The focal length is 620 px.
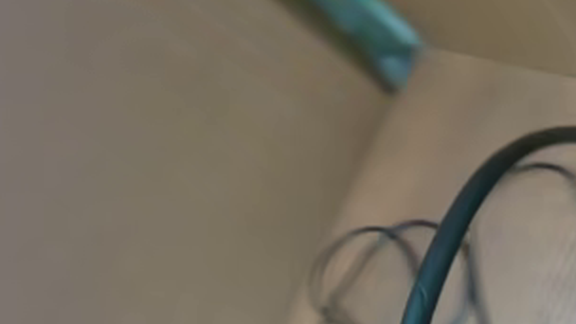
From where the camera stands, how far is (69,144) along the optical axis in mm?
491

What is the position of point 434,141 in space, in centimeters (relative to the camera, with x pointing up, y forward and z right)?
(2.2, 62.7, 15.3)

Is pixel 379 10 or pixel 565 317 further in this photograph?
pixel 379 10

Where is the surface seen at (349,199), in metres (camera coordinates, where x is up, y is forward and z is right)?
(-0.042, 0.678, 0.070)

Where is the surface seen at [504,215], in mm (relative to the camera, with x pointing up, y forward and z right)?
(-48, 540, 199)

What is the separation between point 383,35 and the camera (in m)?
0.658

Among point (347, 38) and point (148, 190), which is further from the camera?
point (347, 38)

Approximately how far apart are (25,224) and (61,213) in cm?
2.5

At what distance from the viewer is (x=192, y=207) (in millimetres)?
572

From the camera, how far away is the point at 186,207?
56.9 centimetres

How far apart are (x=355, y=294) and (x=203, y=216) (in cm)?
17.3

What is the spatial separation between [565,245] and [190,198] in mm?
330

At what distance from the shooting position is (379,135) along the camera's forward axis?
681 millimetres

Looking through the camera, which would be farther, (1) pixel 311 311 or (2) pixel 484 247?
(1) pixel 311 311

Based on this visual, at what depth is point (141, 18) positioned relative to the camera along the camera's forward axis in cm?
49.7

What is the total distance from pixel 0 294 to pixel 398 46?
441mm

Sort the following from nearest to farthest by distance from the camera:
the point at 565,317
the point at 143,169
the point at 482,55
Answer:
the point at 565,317 < the point at 143,169 < the point at 482,55

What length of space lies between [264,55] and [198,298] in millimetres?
236

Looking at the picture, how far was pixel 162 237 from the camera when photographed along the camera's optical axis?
1.843 feet

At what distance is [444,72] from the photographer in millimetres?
651

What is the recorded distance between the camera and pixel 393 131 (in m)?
0.671

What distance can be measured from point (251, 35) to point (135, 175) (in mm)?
155

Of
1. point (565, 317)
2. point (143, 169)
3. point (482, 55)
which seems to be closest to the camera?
point (565, 317)
